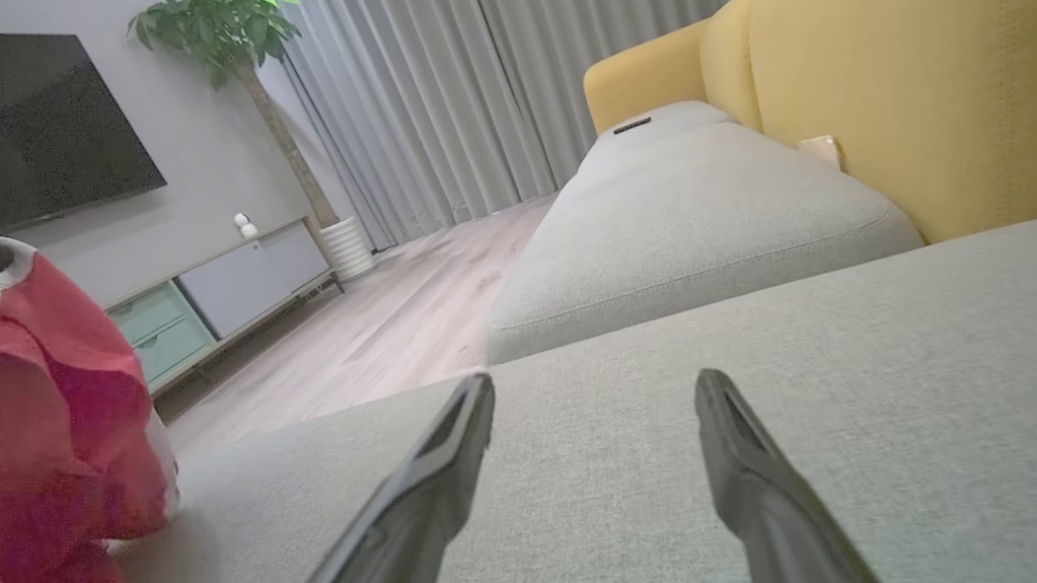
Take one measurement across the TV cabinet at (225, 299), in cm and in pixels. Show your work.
True span ~ 37.0 cm
Endpoints: (203, 260), (244, 334)
Span in the image = sqrt((244 - 203)**2 + (334 - 260)**2) = 85 px
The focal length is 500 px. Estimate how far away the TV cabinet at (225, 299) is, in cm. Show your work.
Depth = focal length * true span / span in the image = 500 * 37.0 / 85 = 217.6 cm
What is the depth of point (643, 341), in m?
0.391
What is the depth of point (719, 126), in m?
1.355
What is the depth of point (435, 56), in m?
3.395
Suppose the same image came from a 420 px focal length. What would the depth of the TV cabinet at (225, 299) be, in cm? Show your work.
Depth = focal length * true span / span in the image = 420 * 37.0 / 85 = 182.8 cm
